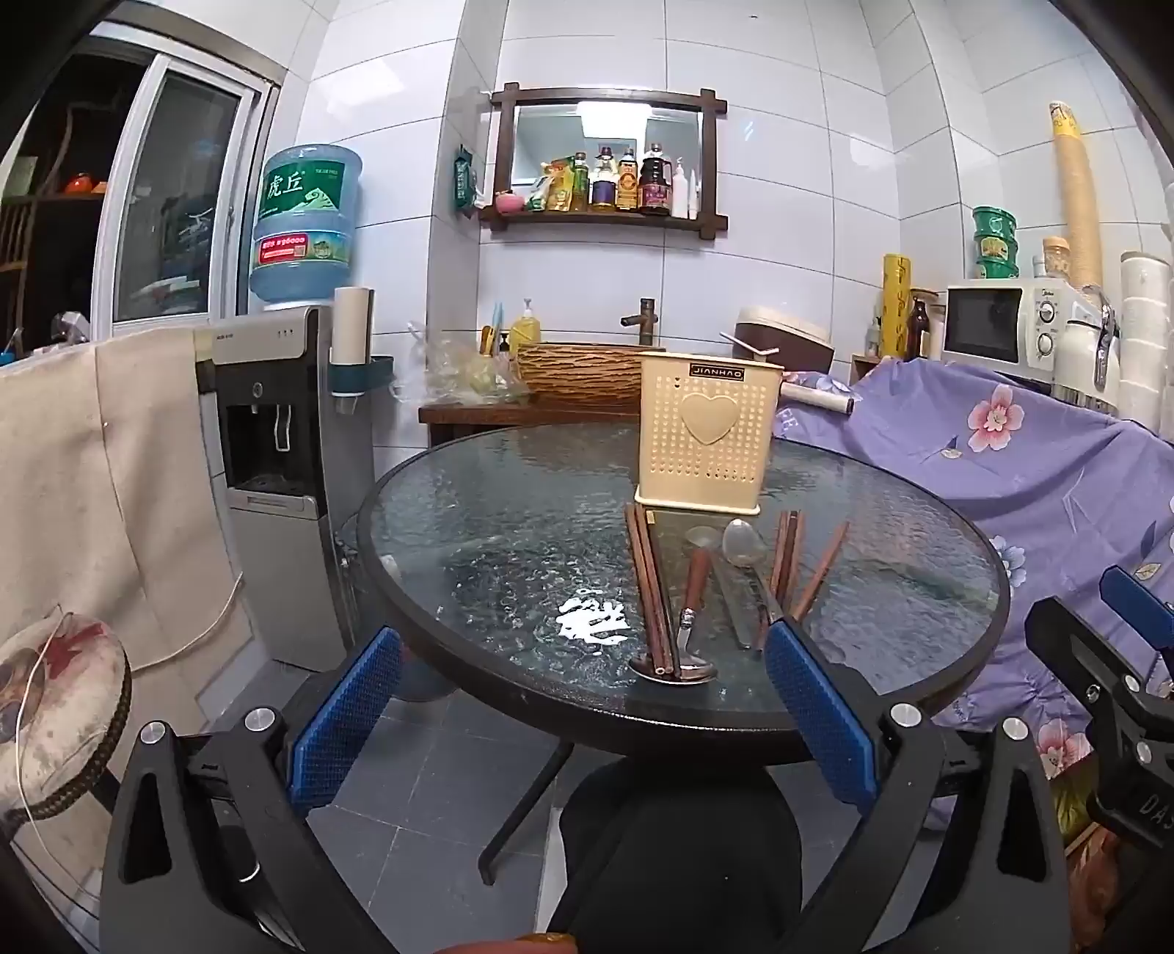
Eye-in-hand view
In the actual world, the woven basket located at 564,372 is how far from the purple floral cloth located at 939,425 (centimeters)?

90.8

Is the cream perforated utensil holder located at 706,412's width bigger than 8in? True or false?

false

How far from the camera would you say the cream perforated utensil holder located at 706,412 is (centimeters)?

42.0

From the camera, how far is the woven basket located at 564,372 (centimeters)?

100.4

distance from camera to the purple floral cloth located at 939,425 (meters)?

0.810

